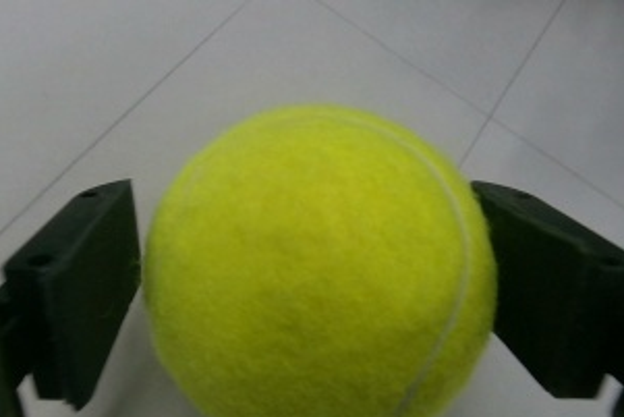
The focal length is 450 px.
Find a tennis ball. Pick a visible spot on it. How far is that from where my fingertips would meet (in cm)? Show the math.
Where the fingertips would meet: pixel (289, 229), depth ≈ 10.8 cm
Tennis ball: pixel (320, 264), depth ≈ 6.1 cm
Forward = object depth - fingertip depth = 6.1 - 10.8 = -4.7 cm
Right of the fingertips ≈ 0.2 cm
Down from the fingertips ≈ 0.7 cm
Straight-line distance = sqrt(forward^2 + right^2 + down^2) = sqrt((-4.7)^2 + 0.2^2 + 0.7^2) = 4.8 cm
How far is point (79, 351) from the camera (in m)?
0.08
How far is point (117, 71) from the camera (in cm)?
14.0
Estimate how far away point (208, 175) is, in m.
0.07
